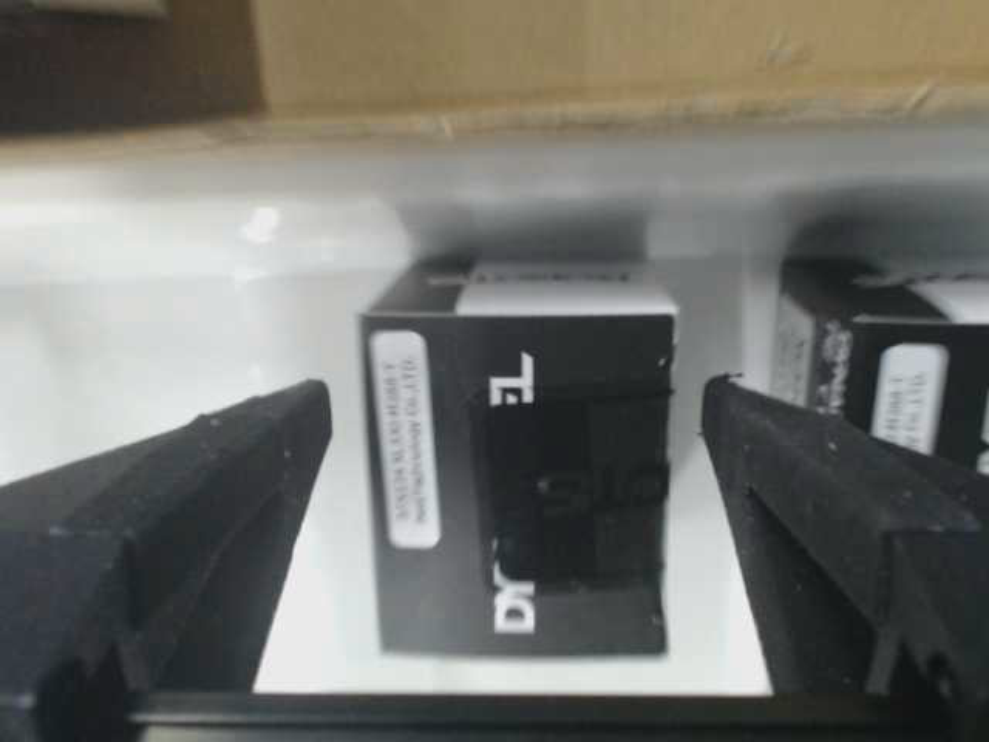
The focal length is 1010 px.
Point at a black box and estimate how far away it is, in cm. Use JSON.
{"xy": [516, 377], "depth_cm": 15.1}
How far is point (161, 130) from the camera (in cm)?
19.8
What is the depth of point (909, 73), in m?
0.19
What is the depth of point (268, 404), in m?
0.14
